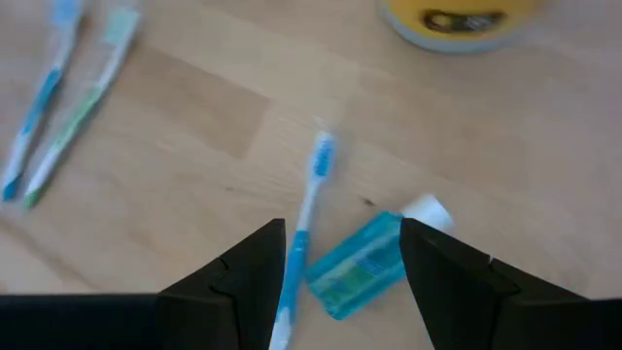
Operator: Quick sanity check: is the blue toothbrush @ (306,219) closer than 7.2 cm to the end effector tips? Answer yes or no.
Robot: No.
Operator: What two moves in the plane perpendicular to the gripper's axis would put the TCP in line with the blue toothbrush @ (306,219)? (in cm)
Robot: The sideways and vertical offset from the gripper's axis to the blue toothbrush @ (306,219) is 1.5 cm left and 4.4 cm down.
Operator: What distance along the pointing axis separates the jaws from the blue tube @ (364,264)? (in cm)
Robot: About 6.1 cm along the axis.
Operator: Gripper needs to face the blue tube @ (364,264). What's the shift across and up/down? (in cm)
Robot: 2.0 cm right and 5.9 cm down in the gripper's frame.
